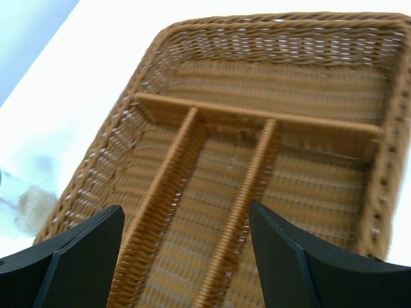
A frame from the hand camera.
the wicker tray @ (x=272, y=25) left/right of gripper ... Right
fingertip advance needed to reach the wicker tray @ (x=272, y=25) ... 23.9 centimetres
